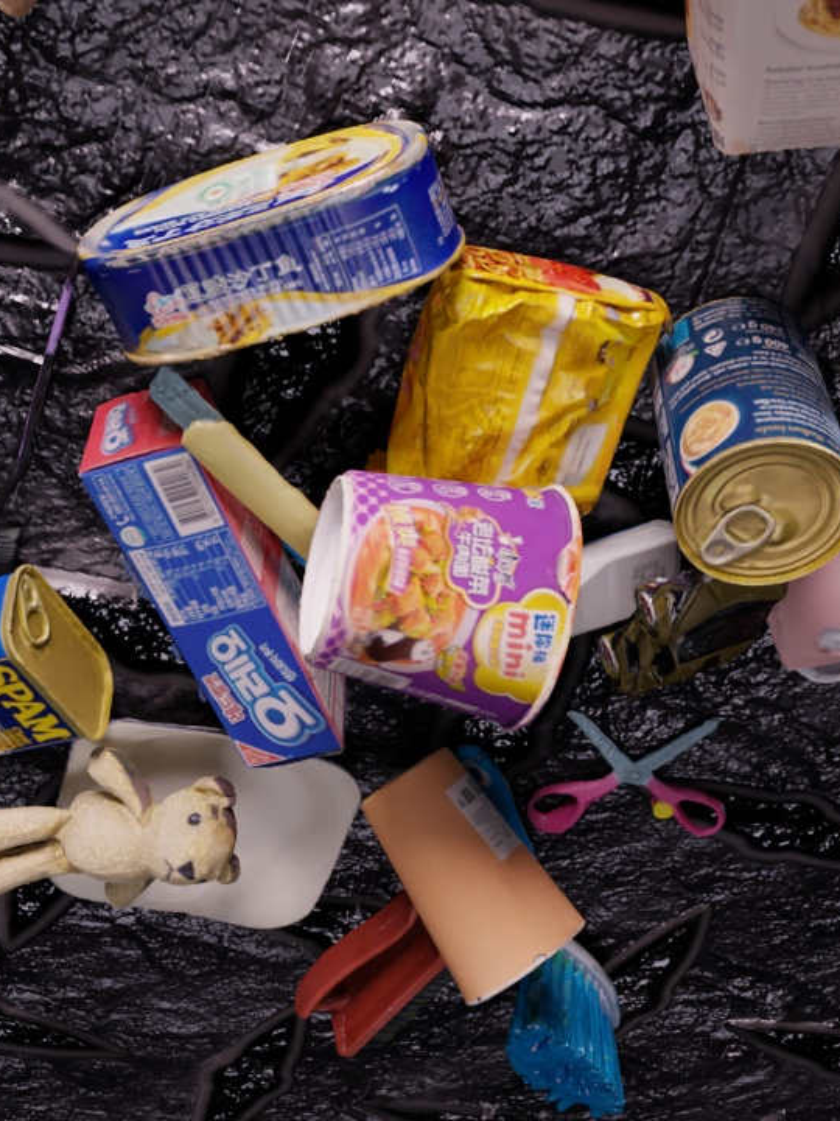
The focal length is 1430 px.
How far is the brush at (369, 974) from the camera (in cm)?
89.4
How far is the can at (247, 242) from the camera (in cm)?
56.5
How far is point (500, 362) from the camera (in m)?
0.611
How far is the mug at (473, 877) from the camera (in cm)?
77.9
